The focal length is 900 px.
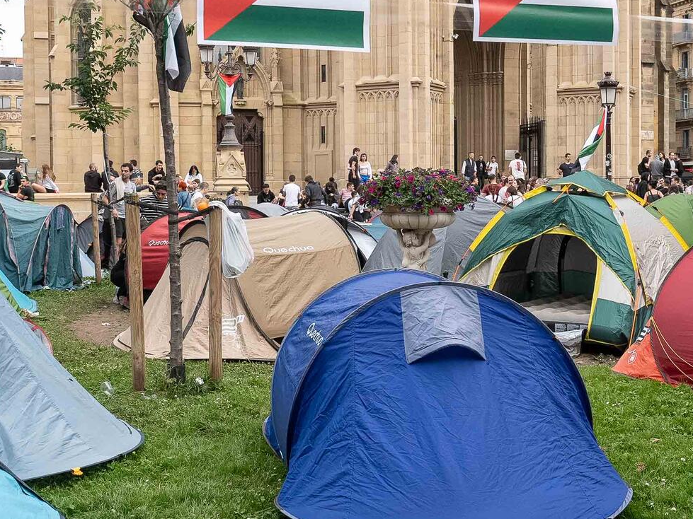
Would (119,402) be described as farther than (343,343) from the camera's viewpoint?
Yes

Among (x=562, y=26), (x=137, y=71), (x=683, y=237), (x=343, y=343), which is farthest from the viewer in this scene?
(x=137, y=71)

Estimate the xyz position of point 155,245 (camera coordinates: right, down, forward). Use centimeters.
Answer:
(-284, -23, 1351)

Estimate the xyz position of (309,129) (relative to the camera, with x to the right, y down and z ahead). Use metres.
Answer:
(-1.25, -4.46, 30.77)

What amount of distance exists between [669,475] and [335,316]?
8.39ft

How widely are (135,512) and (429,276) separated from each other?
7.81ft

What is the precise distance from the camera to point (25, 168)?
36.5m

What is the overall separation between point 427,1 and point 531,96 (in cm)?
642

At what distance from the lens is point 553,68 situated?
3058 centimetres

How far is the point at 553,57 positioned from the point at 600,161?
3.96 meters

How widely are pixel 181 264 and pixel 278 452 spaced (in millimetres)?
4698

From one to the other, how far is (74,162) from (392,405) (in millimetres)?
27228

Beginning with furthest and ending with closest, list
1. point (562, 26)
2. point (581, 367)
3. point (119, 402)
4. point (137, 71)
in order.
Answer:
point (137, 71), point (581, 367), point (119, 402), point (562, 26)

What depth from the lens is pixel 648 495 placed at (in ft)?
19.3

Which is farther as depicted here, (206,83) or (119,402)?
(206,83)

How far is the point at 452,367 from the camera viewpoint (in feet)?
18.0

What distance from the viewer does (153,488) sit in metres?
6.15

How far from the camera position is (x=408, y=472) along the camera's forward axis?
520 centimetres

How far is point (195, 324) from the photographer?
10.6m

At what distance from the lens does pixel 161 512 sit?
575cm

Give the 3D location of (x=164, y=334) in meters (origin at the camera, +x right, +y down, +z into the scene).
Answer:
(-2.16, 0.88, 10.86)

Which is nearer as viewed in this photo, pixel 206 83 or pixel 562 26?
pixel 562 26

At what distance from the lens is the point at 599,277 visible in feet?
35.6
